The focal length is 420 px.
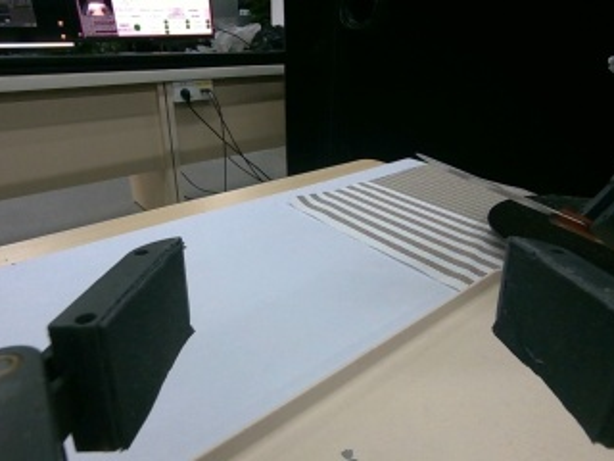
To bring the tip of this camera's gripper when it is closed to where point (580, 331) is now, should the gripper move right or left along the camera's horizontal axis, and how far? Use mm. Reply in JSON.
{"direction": "right", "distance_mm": 41}

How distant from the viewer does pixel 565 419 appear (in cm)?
24.0

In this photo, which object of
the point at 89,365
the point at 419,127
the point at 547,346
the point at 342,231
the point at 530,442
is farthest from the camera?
the point at 419,127

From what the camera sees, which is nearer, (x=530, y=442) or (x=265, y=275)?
(x=530, y=442)

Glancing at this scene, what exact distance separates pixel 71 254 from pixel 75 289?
7.2 cm

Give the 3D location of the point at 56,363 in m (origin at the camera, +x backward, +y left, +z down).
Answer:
(-0.064, 0.038, 0.021)

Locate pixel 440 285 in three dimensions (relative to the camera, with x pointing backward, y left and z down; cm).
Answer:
(-37.4, -12.1, 4.9)

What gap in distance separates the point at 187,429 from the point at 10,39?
193.1 cm

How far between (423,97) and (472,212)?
22.05 inches

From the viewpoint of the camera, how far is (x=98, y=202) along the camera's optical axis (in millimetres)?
2284

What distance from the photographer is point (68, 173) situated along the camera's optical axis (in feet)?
4.596

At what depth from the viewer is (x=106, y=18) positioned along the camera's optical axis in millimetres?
1719

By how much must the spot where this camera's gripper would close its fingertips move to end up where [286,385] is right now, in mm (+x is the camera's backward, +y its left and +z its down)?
(-153, 23, 91)

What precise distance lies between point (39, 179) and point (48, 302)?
122.9cm

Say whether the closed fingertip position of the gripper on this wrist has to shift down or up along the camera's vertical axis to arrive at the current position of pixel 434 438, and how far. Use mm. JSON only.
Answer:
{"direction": "down", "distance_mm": 107}

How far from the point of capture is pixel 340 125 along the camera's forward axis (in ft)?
4.059

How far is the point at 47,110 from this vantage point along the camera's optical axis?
1.304 meters

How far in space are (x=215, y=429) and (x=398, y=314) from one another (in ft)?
0.548

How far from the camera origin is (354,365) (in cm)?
26.9

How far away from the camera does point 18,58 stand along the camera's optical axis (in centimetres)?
121.9

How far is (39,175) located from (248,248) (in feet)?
4.066

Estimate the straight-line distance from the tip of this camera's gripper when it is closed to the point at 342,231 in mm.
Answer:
359

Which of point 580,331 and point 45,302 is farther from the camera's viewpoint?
point 45,302

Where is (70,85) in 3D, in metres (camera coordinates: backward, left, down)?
(-1.288, 0.733, -0.449)

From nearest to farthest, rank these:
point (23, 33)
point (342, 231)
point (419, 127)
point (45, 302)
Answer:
point (45, 302), point (342, 231), point (419, 127), point (23, 33)

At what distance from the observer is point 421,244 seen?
44.3 cm
